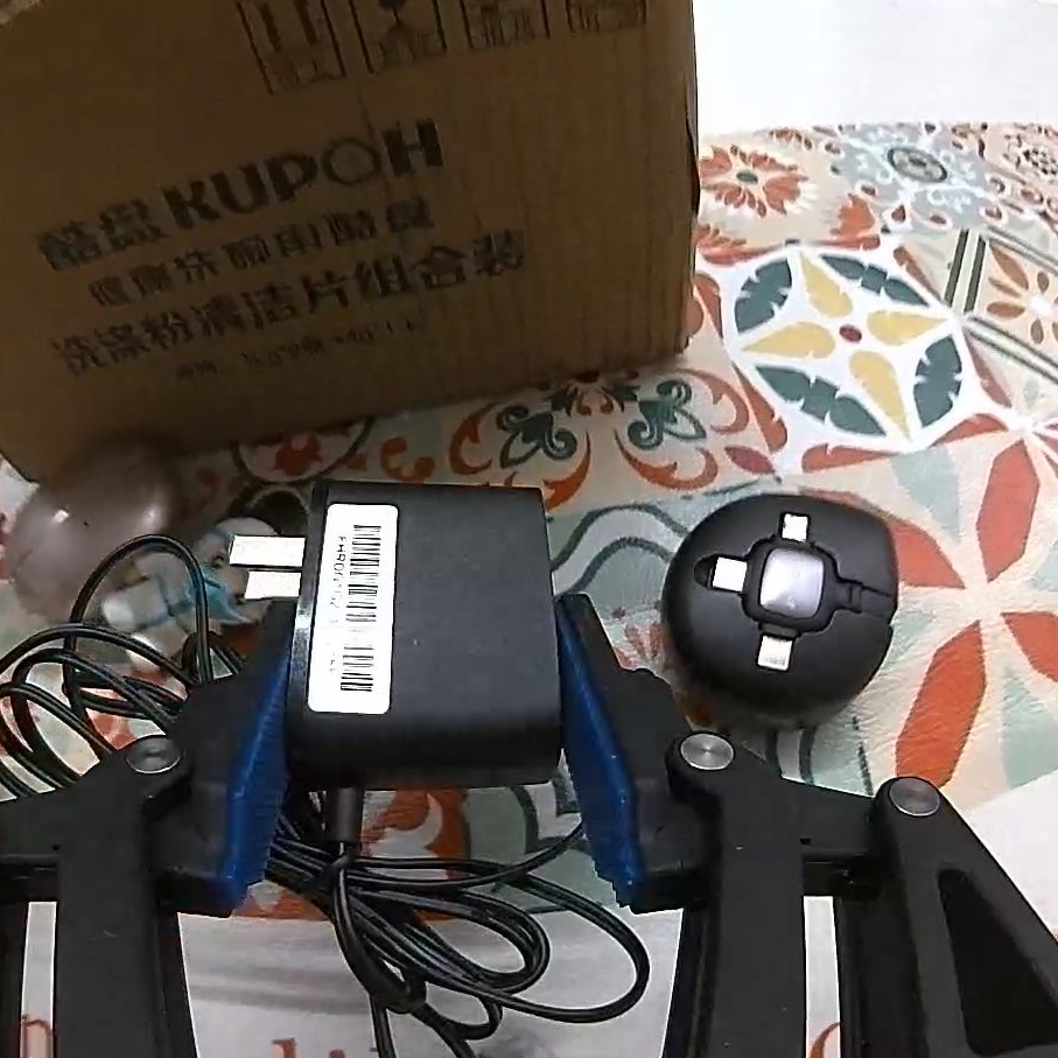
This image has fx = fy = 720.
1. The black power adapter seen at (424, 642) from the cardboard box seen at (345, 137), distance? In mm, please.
106 millimetres
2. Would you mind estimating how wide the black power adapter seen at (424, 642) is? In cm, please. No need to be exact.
4 centimetres
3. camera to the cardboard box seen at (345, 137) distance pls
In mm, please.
146 millimetres
